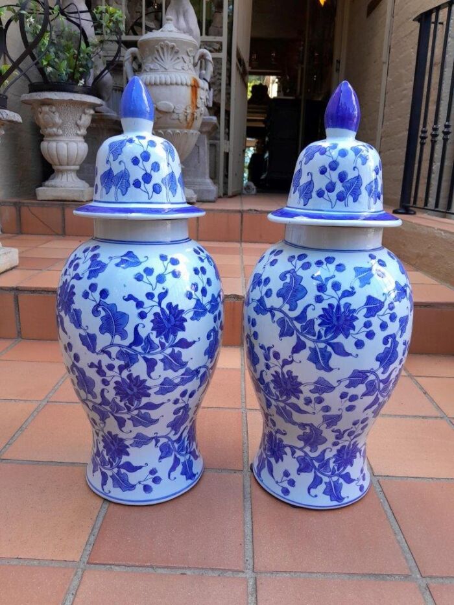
longest dimension the wrought iron bar near (415, 113)
Give it in centimeters. Use a full sentence. Measured end to end, the wrought iron bar near (415, 113) is approximately 86.8 cm.
What depth does the camera see the wrought iron bar near (415, 113) at, in centimeters? Use a full sentence. From the lens, the wrought iron bar near (415, 113) is about 293.4 cm away.
The terracotta floor tile near (159, 589) — how long is it, in centimeters? Use a full sentence. In real life, the terracotta floor tile near (159, 589) is about 28.1 cm long.
